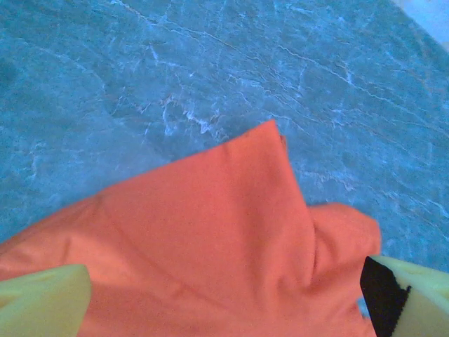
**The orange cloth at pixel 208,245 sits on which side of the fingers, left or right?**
Left, I think.

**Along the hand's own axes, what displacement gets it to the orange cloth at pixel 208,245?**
Move the gripper 1.1 cm to the left, 5.7 cm down and 7.8 cm forward.

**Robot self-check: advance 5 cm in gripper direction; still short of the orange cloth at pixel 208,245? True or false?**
True.

